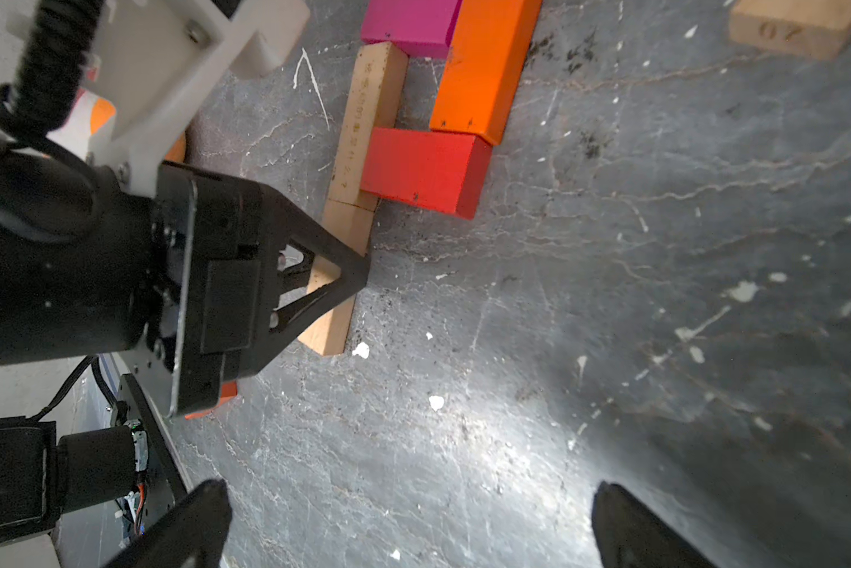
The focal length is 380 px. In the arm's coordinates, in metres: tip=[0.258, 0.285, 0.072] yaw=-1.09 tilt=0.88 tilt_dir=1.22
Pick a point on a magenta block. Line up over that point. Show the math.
Magenta block: pixel (411, 16)
Where the gripper would land: (519, 447)
Gap right in the picture ~ -0.037 m
Gap up in the picture ~ 0.174 m
Picture right, in the arm's axes = (cos(yaw), sin(yaw)) = (cos(-1.09), sin(-1.09)) = (0.462, -0.887)
Picture up, in the arm's axes = (-sin(yaw), cos(yaw)) = (0.887, 0.462)
Move = gap right * picture right + gap up * picture up = -0.037 * (0.462, -0.887) + 0.174 * (0.887, 0.462) = (0.137, 0.113) m
Goal = tip + move = (0.258, 0.285) + (0.137, 0.113) = (0.395, 0.398) m
Length of the move = sqrt(0.137**2 + 0.113**2) = 0.178 m
Already lined up (within 0.02 m)? 0.178 >= 0.02, so no
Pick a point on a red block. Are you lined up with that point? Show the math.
Red block: pixel (426, 170)
Where the gripper would land: (519, 447)
Gap right in the picture ~ -0.030 m
Gap up in the picture ~ 0.104 m
Picture right, in the arm's axes = (cos(yaw), sin(yaw)) = (cos(-1.09), sin(-1.09)) = (0.462, -0.887)
Picture up, in the arm's axes = (-sin(yaw), cos(yaw)) = (0.887, 0.462)
Move = gap right * picture right + gap up * picture up = -0.030 * (0.462, -0.887) + 0.104 * (0.887, 0.462) = (0.078, 0.075) m
Goal = tip + move = (0.258, 0.285) + (0.078, 0.075) = (0.336, 0.360) m
Length of the move = sqrt(0.078**2 + 0.075**2) = 0.108 m
Lined up (within 0.02 m)? 0.108 >= 0.02, so no
